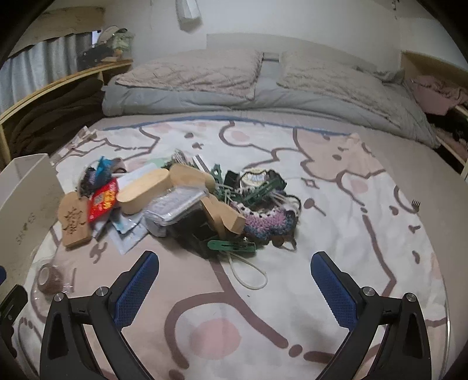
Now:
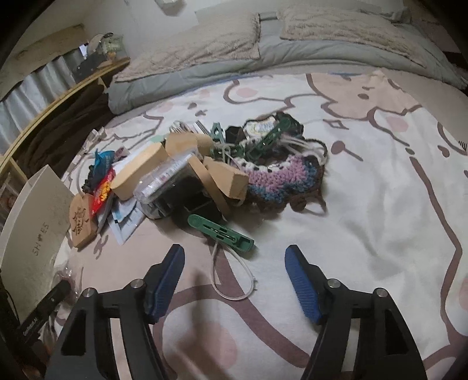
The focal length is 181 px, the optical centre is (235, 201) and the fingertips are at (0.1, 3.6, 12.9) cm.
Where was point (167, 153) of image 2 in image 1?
[172, 181]
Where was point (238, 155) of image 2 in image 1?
[237, 199]
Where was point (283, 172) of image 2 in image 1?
[270, 219]
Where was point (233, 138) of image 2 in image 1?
[232, 183]
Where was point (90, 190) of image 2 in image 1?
[87, 194]
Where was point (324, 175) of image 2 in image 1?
[297, 224]
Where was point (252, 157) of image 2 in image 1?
[249, 204]
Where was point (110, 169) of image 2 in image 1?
[111, 178]
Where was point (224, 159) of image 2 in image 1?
[225, 200]
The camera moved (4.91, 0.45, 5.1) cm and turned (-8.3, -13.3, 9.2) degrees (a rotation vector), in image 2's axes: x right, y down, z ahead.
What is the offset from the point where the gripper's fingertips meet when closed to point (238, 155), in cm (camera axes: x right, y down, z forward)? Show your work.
Match in image 1: (237, 199)
Lens distortion: small
With the camera's turn undone = (237, 199) rotated by (8.3, 13.3, -9.2) degrees = (278, 168)
Parallax in x = 278 - 238 = 40 px
Pixels from centre = 278 - 235 = 43 px
Depth = (focal length × move right - pixels from centre × move ahead) / parallax = (181 × 4.91 - 43 × 5.1) / 40 = (888.71 - 219.3) / 40 = 669.41 / 40 = 16.7 cm
Right of the camera = (x - centre x) × depth / focal length = (238 - 235) × 16.7 / 181 = 0.3 cm
Down from the camera = (y - centre y) × depth / focal length = (155 - 201) × 16.7 / 181 = -4.2 cm
Offset = (right, down, depth) - fingertips = (0.3, -4.2, 16.7) - (0.1, 3.6, 12.9) = (0.2, -7.8, 3.8) cm
Would the fingertips close on that exact spot? no
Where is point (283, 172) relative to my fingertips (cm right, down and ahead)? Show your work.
Match in image 1: (270, 219)
Lens distortion: small
With the camera's turn undone = (270, 219) rotated by (8.3, 13.3, -9.2) degrees = (317, 183)
Parallax in x = 317 - 283 = 34 px
Pixels from centre = 317 - 235 = 82 px
Depth = (focal length × move right - pixels from centre × move ahead) / parallax = (181 × 4.91 - 82 × 5.1) / 34 = (888.71 - 418.2) / 34 = 470.51 / 34 = 13.8 cm
Right of the camera = (x - centre x) × depth / focal length = (283 - 235) × 13.8 / 181 = 3.7 cm
Down from the camera = (y - centre y) × depth / focal length = (172 - 201) × 13.8 / 181 = -2.2 cm
Offset = (right, down, depth) - fingertips = (3.7, -2.2, 13.8) - (0.1, 3.6, 12.9) = (3.6, -5.8, 0.9) cm
Would the fingertips close on that exact spot? no
